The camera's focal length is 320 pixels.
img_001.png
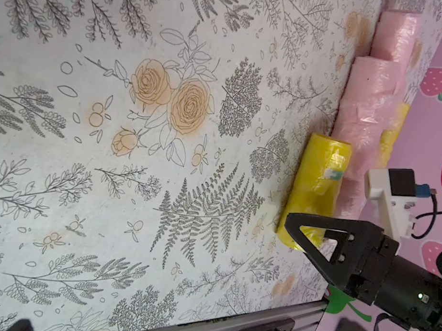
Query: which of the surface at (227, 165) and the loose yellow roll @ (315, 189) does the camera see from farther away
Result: loose yellow roll @ (315, 189)
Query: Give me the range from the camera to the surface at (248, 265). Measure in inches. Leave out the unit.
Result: 15.5
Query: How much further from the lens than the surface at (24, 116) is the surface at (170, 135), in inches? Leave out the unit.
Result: 3.0
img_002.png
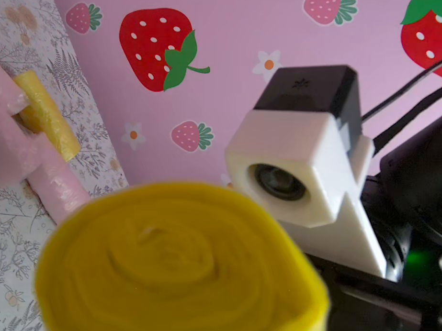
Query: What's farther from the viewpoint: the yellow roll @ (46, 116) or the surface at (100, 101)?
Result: surface at (100, 101)
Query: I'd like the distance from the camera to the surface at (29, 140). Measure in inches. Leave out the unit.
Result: 14.6
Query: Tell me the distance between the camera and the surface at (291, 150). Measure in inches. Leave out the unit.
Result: 3.8
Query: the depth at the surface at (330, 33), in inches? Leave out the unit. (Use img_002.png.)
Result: 24.8
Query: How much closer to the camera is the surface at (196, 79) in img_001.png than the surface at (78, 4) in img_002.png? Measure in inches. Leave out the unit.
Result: 17.7
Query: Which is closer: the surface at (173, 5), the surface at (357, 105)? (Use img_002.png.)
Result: surface at (357, 105)
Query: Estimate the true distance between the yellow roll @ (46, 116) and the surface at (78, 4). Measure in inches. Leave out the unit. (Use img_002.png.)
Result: 14.8
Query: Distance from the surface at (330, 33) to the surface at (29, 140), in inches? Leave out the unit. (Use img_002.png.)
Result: 21.8
